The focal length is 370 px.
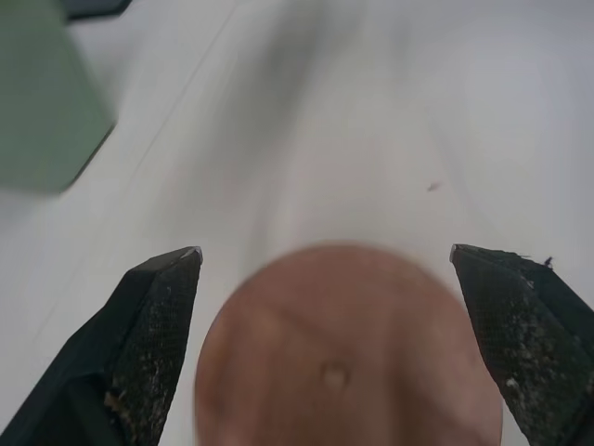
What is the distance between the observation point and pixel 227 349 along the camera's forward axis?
0.187m

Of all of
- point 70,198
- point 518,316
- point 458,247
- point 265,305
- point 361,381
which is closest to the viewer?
point 518,316

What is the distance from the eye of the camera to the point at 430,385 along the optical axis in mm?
162

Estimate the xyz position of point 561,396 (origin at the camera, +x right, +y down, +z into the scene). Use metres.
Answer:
(0.045, 0.029, 0.062)

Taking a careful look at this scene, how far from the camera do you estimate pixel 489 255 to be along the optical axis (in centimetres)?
8.7

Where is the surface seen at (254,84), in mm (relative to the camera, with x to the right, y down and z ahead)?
(-38, -126, 328)

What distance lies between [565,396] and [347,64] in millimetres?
304

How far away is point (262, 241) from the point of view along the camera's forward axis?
23.7 cm

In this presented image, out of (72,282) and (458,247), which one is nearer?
(458,247)

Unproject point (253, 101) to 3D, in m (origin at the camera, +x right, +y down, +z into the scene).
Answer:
(-0.037, -0.106, 0.316)

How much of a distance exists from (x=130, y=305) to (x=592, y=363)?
0.078 m

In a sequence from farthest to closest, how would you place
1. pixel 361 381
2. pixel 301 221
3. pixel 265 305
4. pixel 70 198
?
pixel 70 198 → pixel 301 221 → pixel 265 305 → pixel 361 381

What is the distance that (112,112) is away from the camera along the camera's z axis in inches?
12.76

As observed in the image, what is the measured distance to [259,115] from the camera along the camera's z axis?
1.000ft

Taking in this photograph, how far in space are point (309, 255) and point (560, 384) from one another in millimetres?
156

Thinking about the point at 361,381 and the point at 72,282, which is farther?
the point at 72,282

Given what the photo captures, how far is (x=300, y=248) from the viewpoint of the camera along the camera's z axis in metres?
0.217

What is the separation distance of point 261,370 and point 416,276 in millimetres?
93

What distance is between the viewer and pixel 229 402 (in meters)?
0.173

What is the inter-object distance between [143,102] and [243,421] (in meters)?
0.301

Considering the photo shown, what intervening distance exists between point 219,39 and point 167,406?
0.383 metres

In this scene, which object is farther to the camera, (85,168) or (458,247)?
(85,168)

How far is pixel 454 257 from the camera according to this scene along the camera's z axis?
0.336ft
